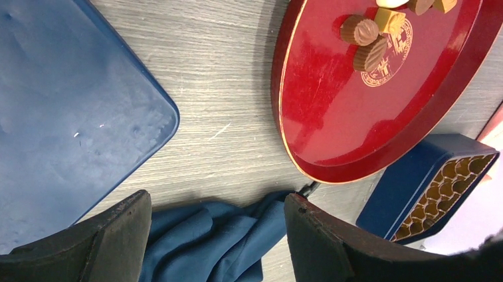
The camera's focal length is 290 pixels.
| the red tray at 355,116 L-R distance from jaws | Right: 159 millimeters |
| fingertip distance (the dark blue cloth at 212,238) | 152 millimeters |
| end effector lateral offset to the chocolate at 359,28 | Right: 121 millimeters |
| claw tip to the gold emblem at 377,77 distance | 261 millimeters |
| forward reach from the jaw tips to the chocolate at 359,28 | 163 millimeters |
